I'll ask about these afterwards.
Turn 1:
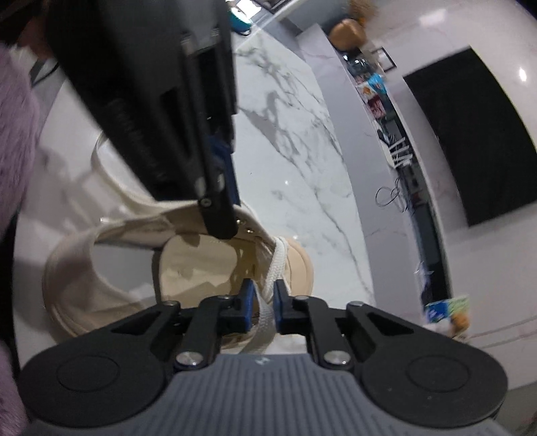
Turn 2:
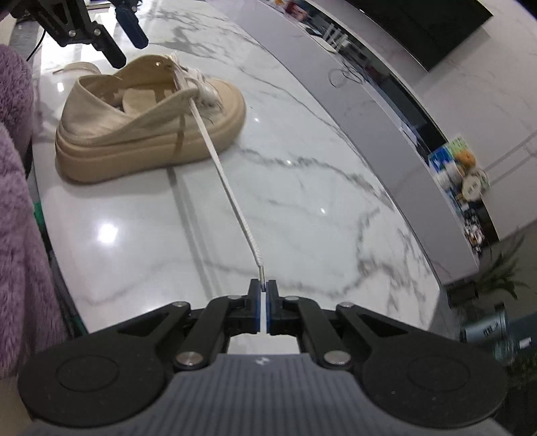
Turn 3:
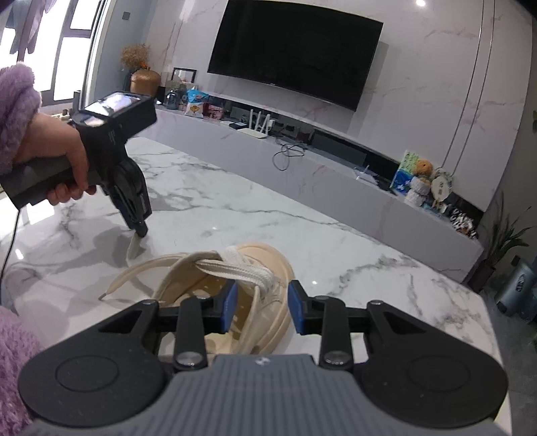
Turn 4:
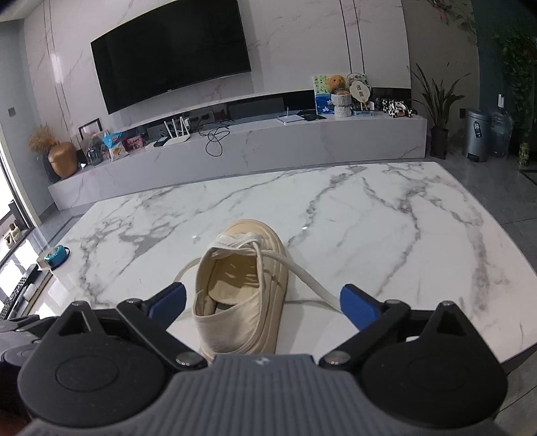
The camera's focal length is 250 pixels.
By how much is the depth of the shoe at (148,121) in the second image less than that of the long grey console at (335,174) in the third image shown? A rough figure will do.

1284 millimetres

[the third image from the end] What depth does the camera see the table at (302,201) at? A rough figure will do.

364 millimetres

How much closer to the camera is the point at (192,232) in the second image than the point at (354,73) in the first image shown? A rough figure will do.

1520 millimetres

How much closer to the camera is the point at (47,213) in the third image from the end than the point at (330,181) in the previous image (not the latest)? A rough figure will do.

1337 millimetres

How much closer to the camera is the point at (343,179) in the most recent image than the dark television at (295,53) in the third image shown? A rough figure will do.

825 millimetres

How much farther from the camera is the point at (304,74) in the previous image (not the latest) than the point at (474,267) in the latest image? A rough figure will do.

1166 millimetres

